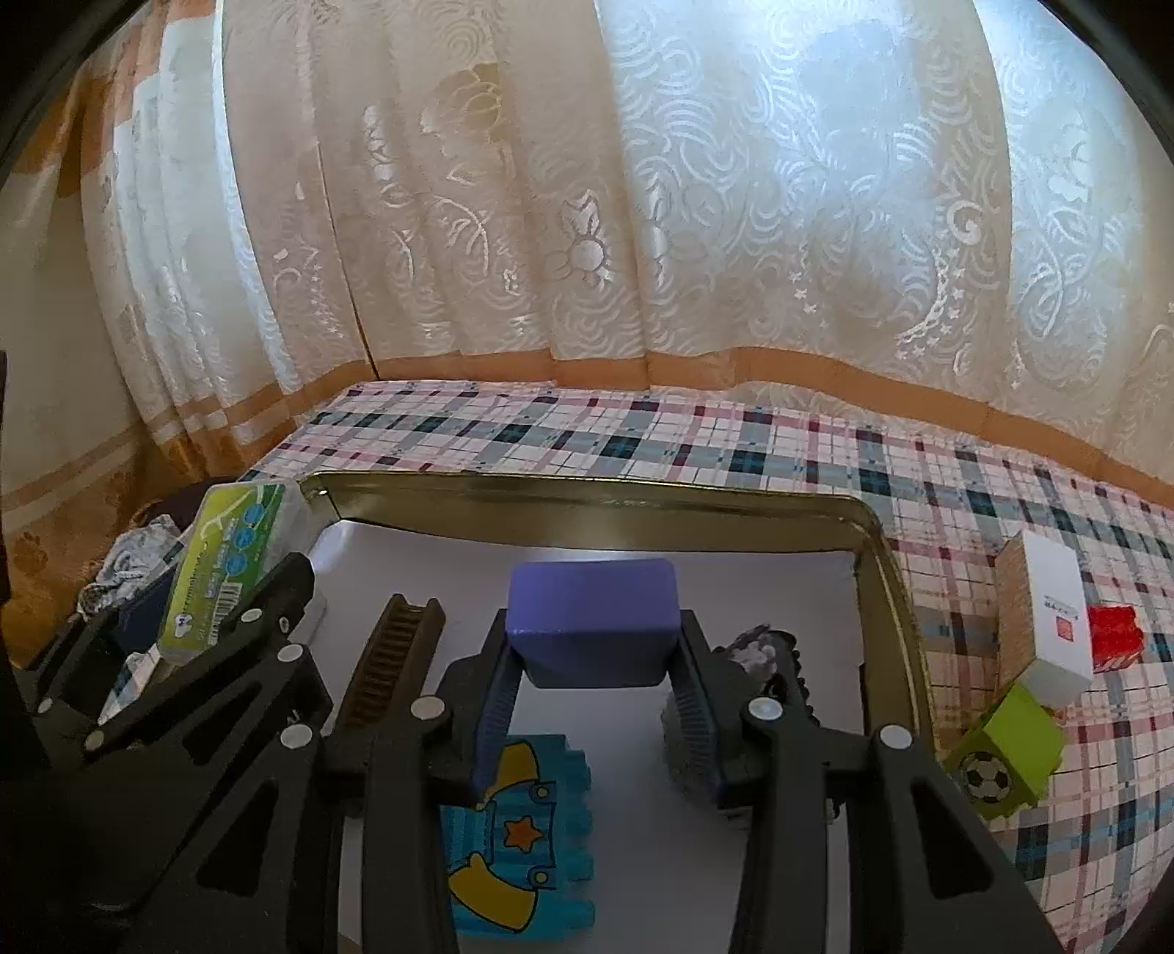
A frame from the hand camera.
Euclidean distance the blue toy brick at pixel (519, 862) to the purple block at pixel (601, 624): 0.070 m
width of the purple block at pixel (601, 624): 0.039 m
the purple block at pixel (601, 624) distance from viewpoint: 0.095 m
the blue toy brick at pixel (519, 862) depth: 0.089 m
